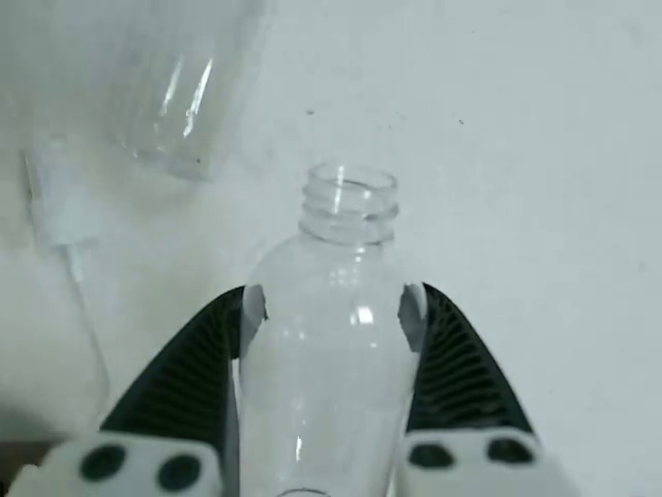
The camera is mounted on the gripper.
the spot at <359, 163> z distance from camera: 21cm.
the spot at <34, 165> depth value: 19cm.
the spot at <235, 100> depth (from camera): 20cm.
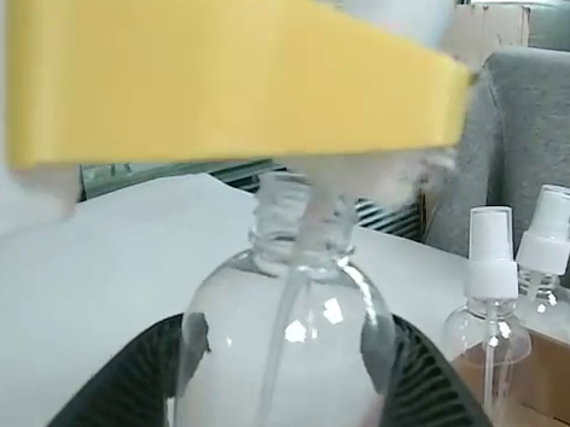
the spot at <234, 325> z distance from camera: 10cm.
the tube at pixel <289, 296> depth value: 10cm.
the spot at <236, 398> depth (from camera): 10cm.
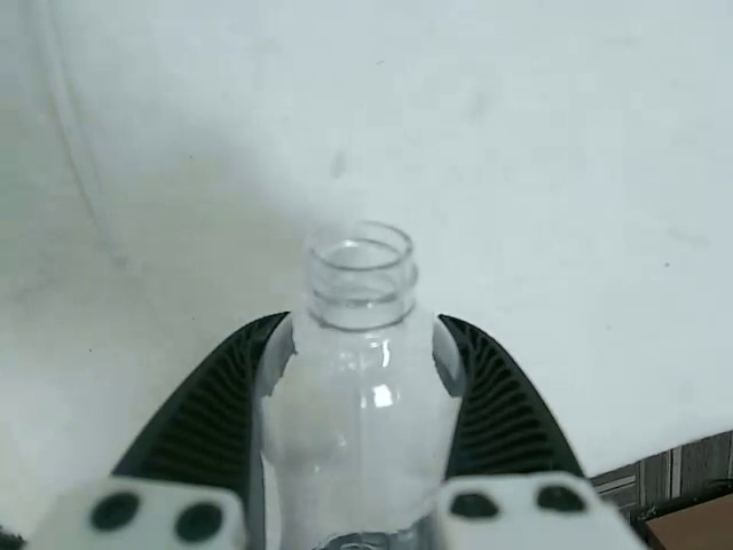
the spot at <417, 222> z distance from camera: 15cm.
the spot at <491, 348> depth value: 11cm.
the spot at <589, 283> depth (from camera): 17cm.
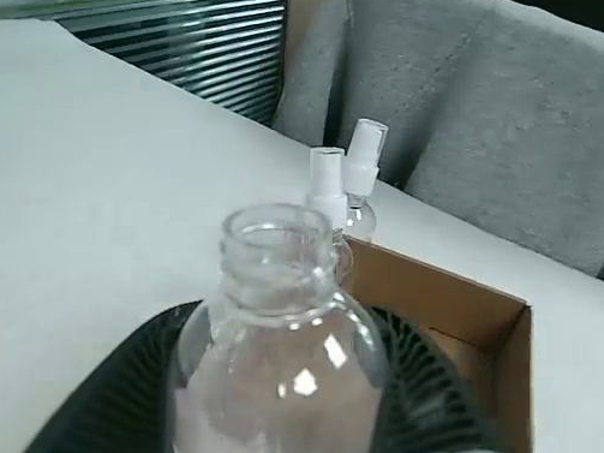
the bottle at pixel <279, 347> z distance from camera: 11cm.
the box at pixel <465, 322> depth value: 39cm.
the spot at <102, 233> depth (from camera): 41cm.
